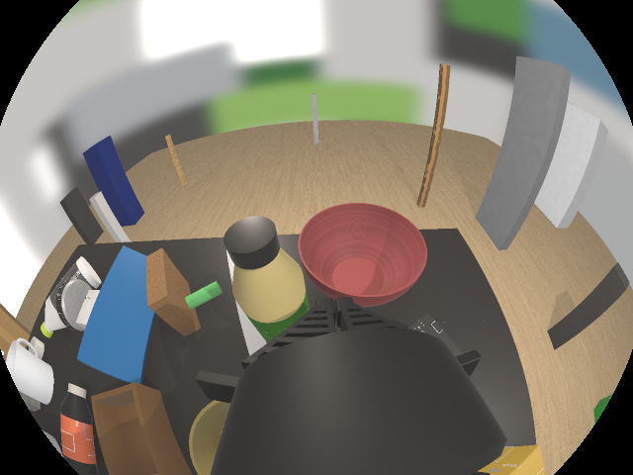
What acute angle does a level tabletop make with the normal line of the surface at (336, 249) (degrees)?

40 deg

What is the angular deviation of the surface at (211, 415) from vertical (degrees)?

5 deg

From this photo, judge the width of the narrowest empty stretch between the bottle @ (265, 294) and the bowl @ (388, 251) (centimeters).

1.4cm

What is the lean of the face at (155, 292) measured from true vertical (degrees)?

90 deg

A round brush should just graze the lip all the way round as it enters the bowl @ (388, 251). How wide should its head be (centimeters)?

13.0cm

